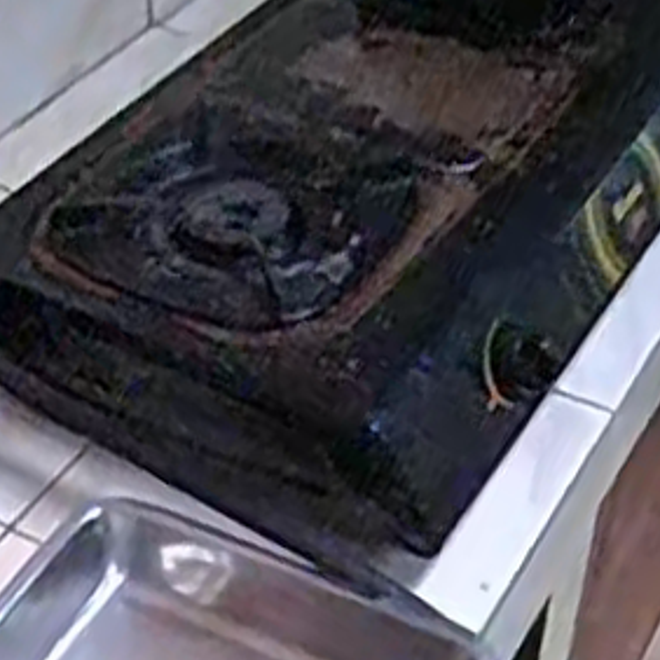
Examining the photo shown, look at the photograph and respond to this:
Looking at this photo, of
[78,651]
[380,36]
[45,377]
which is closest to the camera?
[78,651]

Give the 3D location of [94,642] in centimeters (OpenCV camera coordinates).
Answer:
(-13.9, 18.4, 83.4)

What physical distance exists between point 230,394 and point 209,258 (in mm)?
111

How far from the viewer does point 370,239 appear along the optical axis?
3.156 feet

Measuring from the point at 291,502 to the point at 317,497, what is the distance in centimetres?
1.9

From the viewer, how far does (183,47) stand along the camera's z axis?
139.0 centimetres

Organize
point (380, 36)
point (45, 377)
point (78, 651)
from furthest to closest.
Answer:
point (380, 36) > point (45, 377) > point (78, 651)

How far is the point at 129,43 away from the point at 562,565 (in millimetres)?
652

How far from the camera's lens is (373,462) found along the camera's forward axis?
0.860 m

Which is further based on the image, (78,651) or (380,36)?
(380,36)

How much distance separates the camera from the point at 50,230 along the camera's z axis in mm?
949

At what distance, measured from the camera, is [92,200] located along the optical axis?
95.3 cm

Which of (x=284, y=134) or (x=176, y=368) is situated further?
(x=284, y=134)

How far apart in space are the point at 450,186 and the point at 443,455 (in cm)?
20.3

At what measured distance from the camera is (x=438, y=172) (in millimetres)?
980

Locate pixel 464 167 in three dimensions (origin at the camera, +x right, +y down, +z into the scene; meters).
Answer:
(0.092, -0.111, 0.987)

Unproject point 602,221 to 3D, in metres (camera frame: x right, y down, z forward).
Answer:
(0.191, -0.076, 1.015)

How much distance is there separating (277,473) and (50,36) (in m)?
0.576

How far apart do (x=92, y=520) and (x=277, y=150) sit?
29.0 centimetres

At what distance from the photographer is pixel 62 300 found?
0.902 metres

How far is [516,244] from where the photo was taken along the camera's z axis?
0.984 meters

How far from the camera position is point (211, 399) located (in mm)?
879
